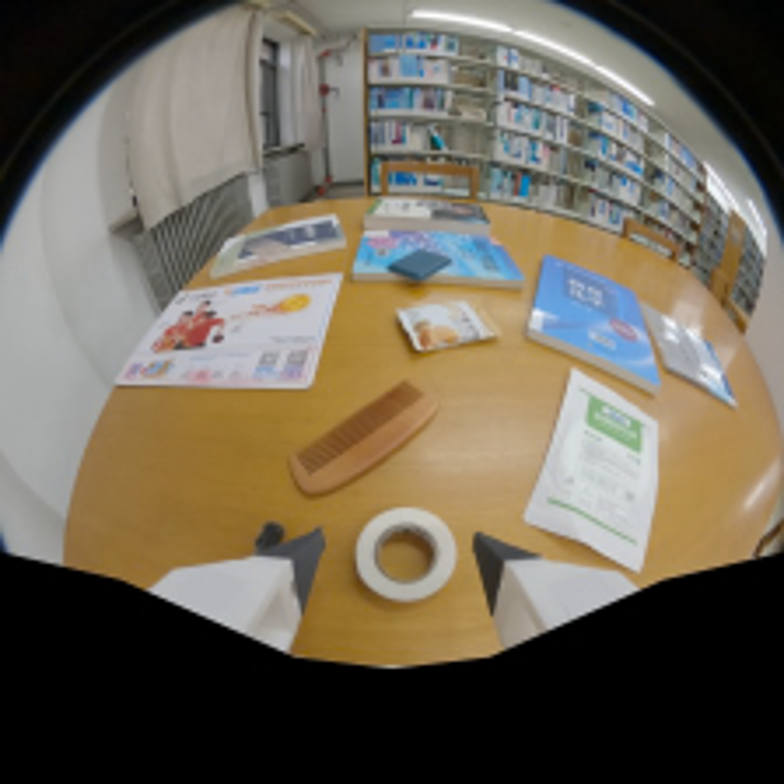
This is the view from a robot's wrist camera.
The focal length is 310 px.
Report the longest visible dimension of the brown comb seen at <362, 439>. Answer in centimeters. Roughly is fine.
approx. 13 centimeters

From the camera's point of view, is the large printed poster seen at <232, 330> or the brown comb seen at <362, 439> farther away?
the large printed poster

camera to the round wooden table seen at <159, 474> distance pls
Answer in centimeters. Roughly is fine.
approx. 22 centimeters

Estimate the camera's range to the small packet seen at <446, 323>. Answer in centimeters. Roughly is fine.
approx. 34 centimeters

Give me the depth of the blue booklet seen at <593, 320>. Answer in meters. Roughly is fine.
approx. 0.35 meters

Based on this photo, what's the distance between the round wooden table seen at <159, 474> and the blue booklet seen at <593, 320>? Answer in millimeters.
approx. 553 millimeters

